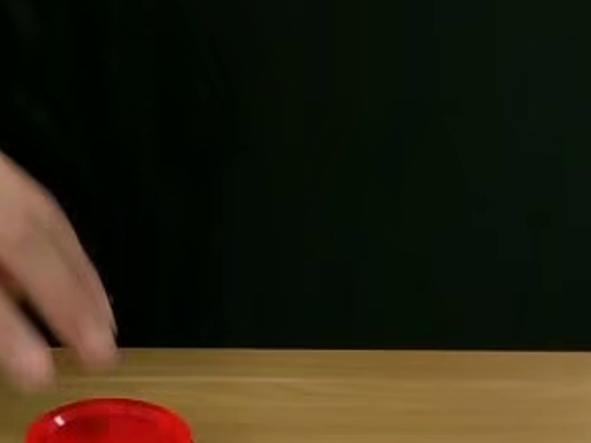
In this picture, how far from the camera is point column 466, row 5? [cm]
84.1 cm
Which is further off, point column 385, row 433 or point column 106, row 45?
Point column 106, row 45
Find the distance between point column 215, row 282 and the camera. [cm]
78.3 cm
